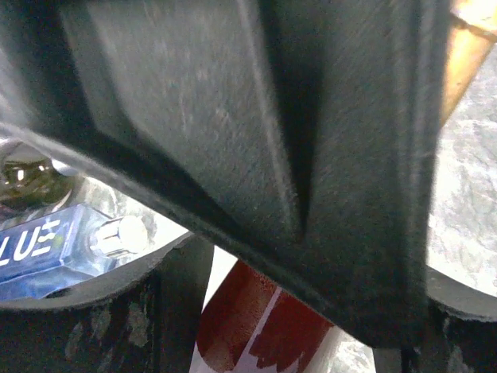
> Towing the red bottle at (266, 341) and the dark green wine bottle at (16, 183) away from the lens together, is the dark green wine bottle at (16, 183) the trailing one?
No.
> If the dark green wine bottle at (16, 183) were exchanged with the red bottle at (266, 341), would the dark green wine bottle at (16, 183) have to travel rightward in the camera's view?
Yes.
> Which side of the blue-labelled bottle at (41, 256) is the midpoint between the red bottle at (266, 341) and the blue-labelled bottle at (41, 256), left or right?
Right.
> Splitting the photo down the middle, which half would be wrong to throw away if the dark green wine bottle at (16, 183) is needed, right or left?
Left.
